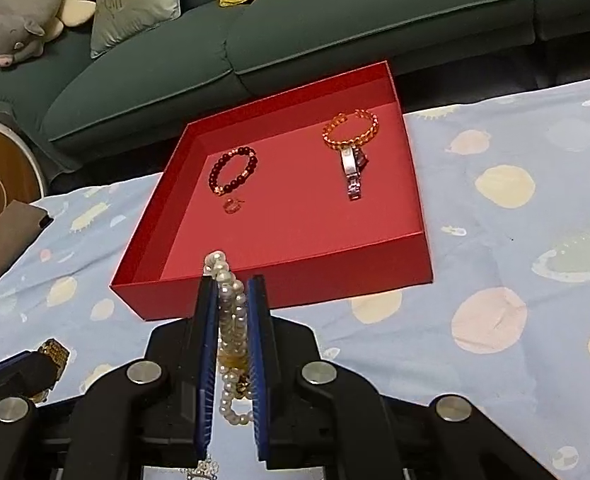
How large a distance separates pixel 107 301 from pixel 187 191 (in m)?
0.14

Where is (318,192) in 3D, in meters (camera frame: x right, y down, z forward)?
(0.021, -0.043, 0.390)

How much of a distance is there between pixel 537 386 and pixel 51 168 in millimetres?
1534

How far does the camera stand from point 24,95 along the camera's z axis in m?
1.15

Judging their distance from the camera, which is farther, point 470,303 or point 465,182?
point 465,182

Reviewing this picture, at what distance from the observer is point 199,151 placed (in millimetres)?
490

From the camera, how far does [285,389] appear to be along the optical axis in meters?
0.08

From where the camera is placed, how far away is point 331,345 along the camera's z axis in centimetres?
27.5

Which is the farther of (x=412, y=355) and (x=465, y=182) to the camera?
(x=465, y=182)

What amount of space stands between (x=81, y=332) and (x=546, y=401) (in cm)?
38.2

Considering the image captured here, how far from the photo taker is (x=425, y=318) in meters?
0.27

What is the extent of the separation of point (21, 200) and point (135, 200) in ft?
3.02

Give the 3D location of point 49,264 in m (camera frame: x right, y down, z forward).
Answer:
(-0.299, 0.039, 0.478)

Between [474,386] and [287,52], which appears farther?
[287,52]

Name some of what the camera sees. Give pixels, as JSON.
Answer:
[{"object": "pearl necklace", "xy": [232, 338]}]

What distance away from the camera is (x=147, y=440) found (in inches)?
2.58

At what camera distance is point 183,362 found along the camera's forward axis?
3.26 inches

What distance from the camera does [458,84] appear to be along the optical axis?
1.05 m
